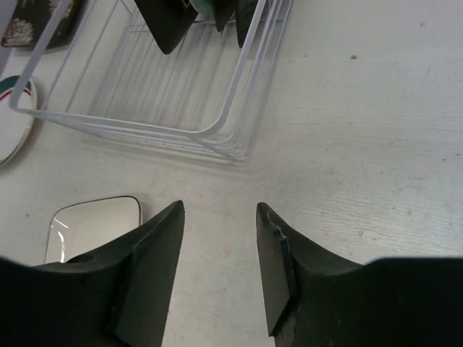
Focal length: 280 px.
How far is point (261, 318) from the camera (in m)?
0.28
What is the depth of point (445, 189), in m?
0.25
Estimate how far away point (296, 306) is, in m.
0.07
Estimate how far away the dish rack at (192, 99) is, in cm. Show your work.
Real size ≈ 29.3 cm
Edge pixels: (38, 42), (267, 81)
Size in pixels = √((267 - 38)² + (81 - 42)²) = 232 px
Distance = focal length · real size / size in pixels = 280 · 29.3 / 232 = 35.4 cm
